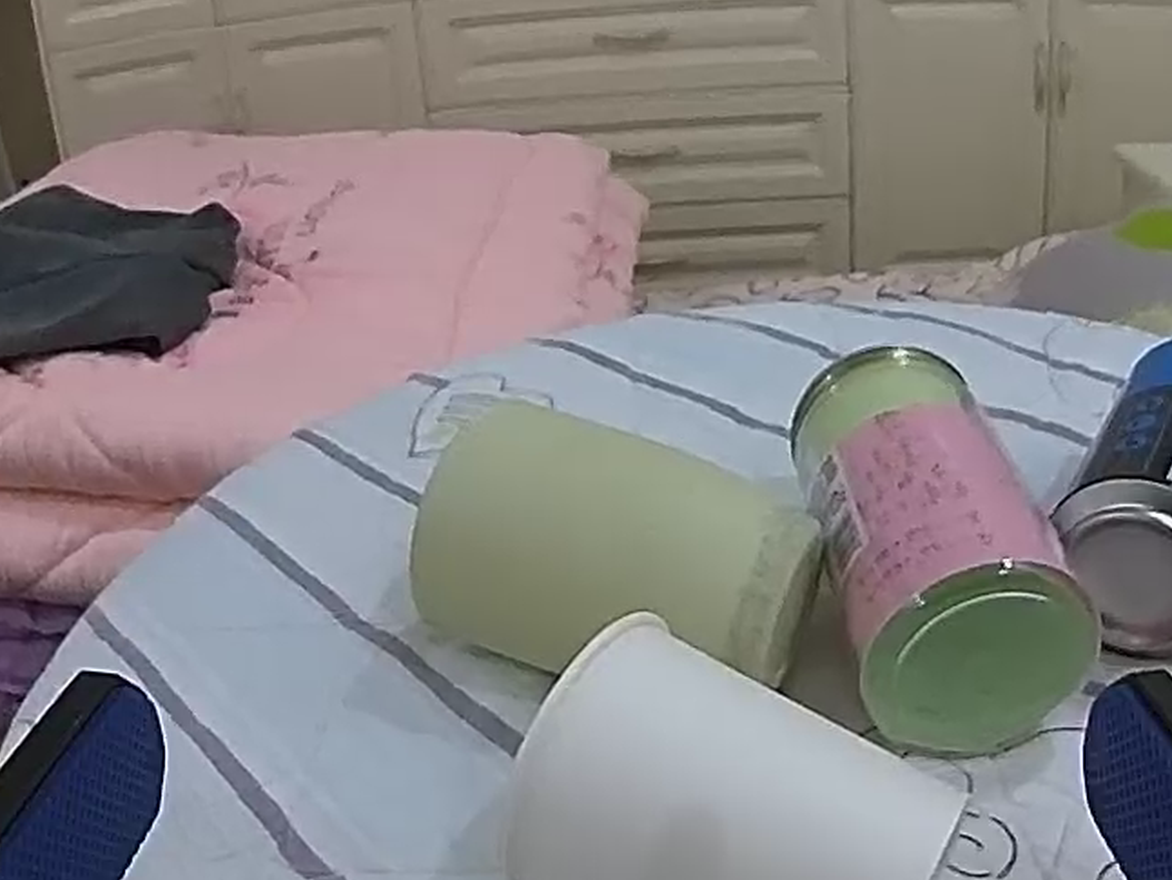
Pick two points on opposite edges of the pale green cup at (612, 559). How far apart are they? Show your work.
Physical size ≈ 10.7 cm
Endpoints: (424, 500), (801, 619)
Apparent size = √((801 - 424)² + (619 - 500)²) = 395 px
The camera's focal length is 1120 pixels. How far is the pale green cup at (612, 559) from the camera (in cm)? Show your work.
Distance from the camera = focal length · physical size / apparent size = 1120 · 10.7 / 395 = 30.3 cm
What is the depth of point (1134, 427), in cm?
32.0
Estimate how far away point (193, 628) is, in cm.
35.0
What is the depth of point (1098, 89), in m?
1.936
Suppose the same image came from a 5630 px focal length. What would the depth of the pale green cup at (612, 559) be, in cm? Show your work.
Distance from the camera = focal length · physical size / apparent size = 5630 · 10.7 / 395 = 152.5 cm
